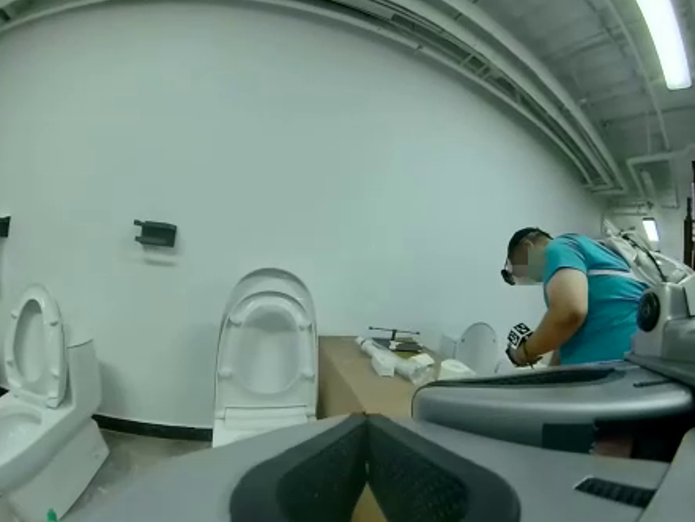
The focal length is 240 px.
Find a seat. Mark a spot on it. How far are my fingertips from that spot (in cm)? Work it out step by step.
Where the fingertips would meet: at (380, 406), depth ≈ 11.0 cm
Seat: at (265, 347), depth ≈ 86.8 cm
Forward = object depth - fingertip depth = 86.8 - 11.0 = 75.8 cm
Right of the fingertips ≈ -38.8 cm
Down from the fingertips ≈ 14.3 cm
Straight-line distance = sqrt(forward^2 + right^2 + down^2) = sqrt(75.8^2 + (-38.8)^2 + 14.3^2) = 86.3 cm
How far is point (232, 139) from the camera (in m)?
0.929
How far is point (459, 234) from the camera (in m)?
1.485
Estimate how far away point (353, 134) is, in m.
1.146
